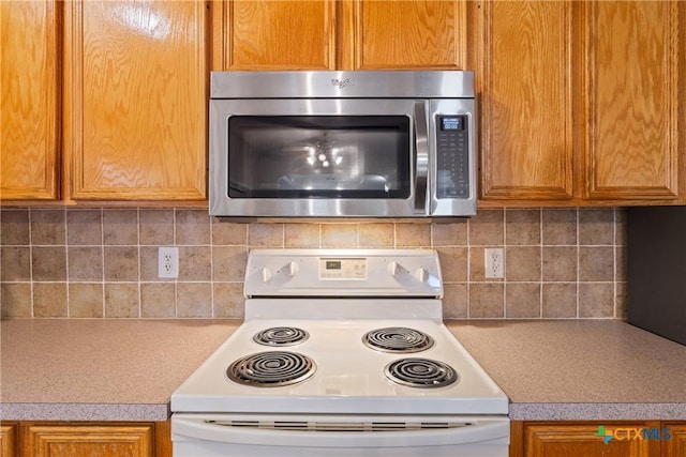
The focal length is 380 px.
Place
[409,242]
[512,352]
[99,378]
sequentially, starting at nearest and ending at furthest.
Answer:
[99,378] < [512,352] < [409,242]

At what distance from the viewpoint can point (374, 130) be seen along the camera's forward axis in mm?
1192

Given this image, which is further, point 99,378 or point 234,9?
point 234,9

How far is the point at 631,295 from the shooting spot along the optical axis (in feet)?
4.96

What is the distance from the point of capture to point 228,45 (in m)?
1.26

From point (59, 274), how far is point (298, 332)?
3.47 feet

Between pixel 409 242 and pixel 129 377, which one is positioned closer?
pixel 129 377

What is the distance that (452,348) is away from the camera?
1.22 meters

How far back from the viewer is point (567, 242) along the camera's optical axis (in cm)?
156

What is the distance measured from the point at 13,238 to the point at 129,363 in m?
0.94

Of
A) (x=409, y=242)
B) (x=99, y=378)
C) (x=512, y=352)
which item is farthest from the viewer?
(x=409, y=242)

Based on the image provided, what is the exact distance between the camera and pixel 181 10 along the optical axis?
4.10 feet

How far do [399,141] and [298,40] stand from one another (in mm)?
476

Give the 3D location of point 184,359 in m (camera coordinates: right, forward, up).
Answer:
(-0.47, 1.15, -0.39)

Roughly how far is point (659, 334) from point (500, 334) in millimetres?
559

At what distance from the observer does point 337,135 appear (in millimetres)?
1189

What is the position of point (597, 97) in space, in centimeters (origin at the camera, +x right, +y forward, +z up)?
(82, 124, 42)

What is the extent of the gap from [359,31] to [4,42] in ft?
3.80

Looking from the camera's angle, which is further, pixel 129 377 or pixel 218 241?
pixel 218 241

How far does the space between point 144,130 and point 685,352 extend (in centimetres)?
185

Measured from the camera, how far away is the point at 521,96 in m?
1.24

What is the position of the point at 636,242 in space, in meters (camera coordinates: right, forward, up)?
(1.13, 1.48, -0.05)

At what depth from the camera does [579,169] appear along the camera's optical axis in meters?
1.25
